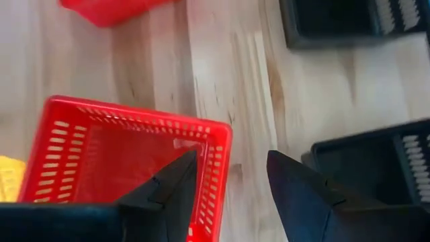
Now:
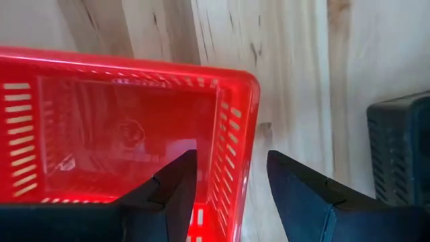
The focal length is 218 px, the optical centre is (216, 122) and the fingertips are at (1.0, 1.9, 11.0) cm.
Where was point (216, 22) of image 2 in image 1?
[208, 100]
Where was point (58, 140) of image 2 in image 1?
[93, 169]
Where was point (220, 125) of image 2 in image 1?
[207, 162]
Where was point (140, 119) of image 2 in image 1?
[154, 157]
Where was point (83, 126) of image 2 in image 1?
[115, 162]
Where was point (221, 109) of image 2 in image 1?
[209, 151]
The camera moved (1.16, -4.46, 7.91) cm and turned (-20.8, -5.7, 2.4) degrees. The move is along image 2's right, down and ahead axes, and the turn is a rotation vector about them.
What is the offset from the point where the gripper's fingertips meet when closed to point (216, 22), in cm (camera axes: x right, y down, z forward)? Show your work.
Match in image 1: (208, 100)
Lens distortion: small
Corrected for the turn = (208, 100) rotated by (20.8, 5.7, -2.4) degrees = (227, 13)
Parallax in x = 227 − 216 = 11 px
Pixels from centre = 227 − 216 = 11 px
Depth = (focal length × move right − pixels from centre × move ahead) ÷ parallax = (218 × 1.16 − 11 × 7.91) ÷ 11 = (252.88 − 87.01) ÷ 11 = 165.87 ÷ 11 = 15.1 cm
Right of the camera = (x − centre x) × depth ÷ focal length = (216 − 216) × 15.1 ÷ 218 = 0.0 cm
Down from the camera = (y − centre y) × depth ÷ focal length = (22 − 122) × 15.1 ÷ 218 = -6.9 cm
Offset = (right, down, depth) − fingertips = (0.0, -6.9, 15.1) − (1.0, 1.9, 11.0) = (-1.0, -8.8, 4.1) cm
Would the fingertips close on that exact spot? no
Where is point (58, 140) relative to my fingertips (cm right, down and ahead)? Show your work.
Match in image 1: (93, 169)
Lens distortion: small
Corrected for the turn = (93, 169) rotated by (20.8, 5.7, -2.4) degrees = (122, 93)
Parallax in x = 122 − 58 = 64 px
Pixels from centre = 122 − 216 = -94 px
Depth = (focal length × move right − pixels from centre × move ahead) ÷ parallax = (218 × 1.16 − (-94) × 7.91) ÷ 64 = (252.88 − (-743.54)) ÷ 64 = 996.42 ÷ 64 = 15.6 cm
Right of the camera = (x − centre x) × depth ÷ focal length = (58 − 216) × 15.6 ÷ 218 = -11.3 cm
Down from the camera = (y − centre y) × depth ÷ focal length = (140 − 122) × 15.6 ÷ 218 = 1.3 cm
Offset = (right, down, depth) − fingertips = (-11.3, 1.3, 15.6) − (1.0, 1.9, 11.0) = (-12.3, -0.6, 4.6) cm
Would the fingertips close on that exact spot? no
